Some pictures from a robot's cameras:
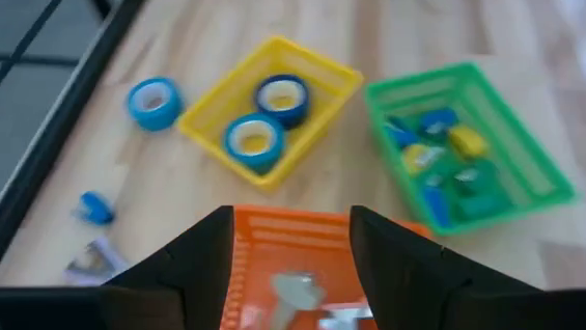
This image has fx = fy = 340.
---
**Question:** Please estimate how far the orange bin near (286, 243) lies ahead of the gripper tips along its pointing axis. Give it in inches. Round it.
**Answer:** Approximately 6 inches.

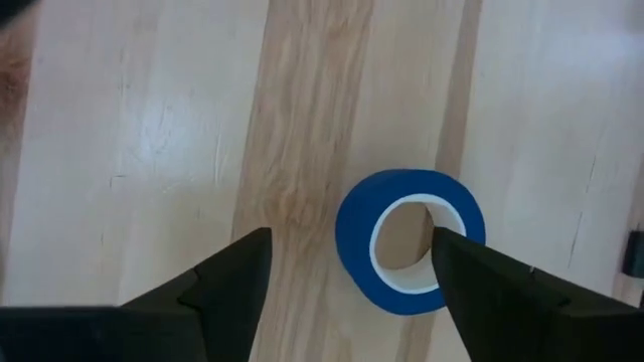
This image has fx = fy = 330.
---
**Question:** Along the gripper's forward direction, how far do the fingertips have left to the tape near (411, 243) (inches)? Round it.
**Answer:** Around 2 inches to go.

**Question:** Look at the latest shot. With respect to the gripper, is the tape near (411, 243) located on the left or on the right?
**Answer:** It's right for the tape near (411, 243).

